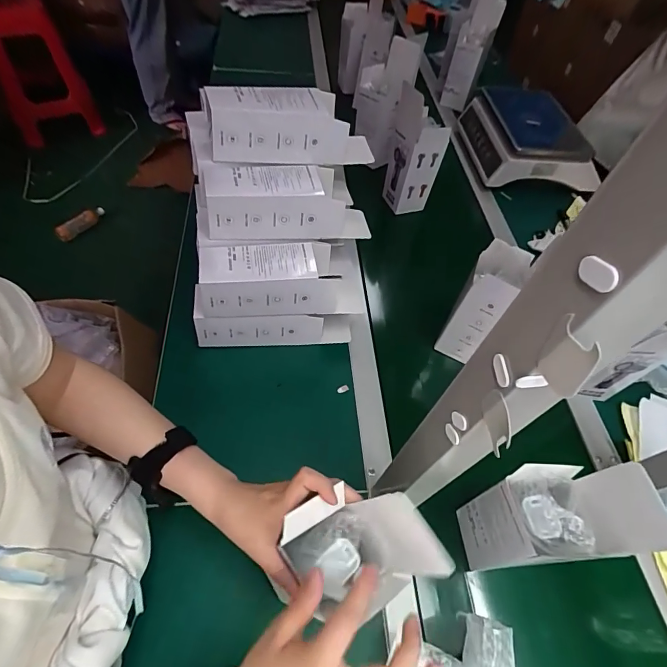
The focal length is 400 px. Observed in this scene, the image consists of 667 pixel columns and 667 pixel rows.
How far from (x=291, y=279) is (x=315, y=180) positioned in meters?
0.164

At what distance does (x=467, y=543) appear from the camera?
50.3cm

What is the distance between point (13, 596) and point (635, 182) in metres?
0.338

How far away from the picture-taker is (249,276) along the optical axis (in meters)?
0.545

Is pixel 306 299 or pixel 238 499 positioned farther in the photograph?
pixel 306 299

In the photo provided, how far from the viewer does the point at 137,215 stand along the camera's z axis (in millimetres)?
1925

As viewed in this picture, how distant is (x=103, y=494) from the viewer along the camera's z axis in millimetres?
389

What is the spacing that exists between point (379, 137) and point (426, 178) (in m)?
0.211

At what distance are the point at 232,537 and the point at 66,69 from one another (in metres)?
2.296

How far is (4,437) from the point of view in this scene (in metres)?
0.225

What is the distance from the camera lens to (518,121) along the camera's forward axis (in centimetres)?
93.8

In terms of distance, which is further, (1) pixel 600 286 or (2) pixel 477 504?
(2) pixel 477 504

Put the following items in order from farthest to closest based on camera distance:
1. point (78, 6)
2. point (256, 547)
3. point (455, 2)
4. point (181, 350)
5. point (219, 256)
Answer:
point (78, 6) → point (455, 2) → point (181, 350) → point (219, 256) → point (256, 547)

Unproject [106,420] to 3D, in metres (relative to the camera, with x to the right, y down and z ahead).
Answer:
(-0.215, 0.082, 0.379)

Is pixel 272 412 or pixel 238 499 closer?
pixel 238 499

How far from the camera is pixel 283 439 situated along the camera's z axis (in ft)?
2.464

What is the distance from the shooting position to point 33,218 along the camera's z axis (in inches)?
69.82

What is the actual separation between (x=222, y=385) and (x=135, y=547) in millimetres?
364

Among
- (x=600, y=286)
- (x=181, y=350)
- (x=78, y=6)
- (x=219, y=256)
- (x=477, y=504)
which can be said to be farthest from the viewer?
(x=78, y=6)

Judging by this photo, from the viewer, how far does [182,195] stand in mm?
1944

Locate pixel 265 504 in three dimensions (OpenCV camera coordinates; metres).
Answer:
(-0.059, 0.150, 0.350)

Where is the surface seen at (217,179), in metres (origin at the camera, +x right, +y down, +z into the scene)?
(-0.159, -0.210, 0.547)

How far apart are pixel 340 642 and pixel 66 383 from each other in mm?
313
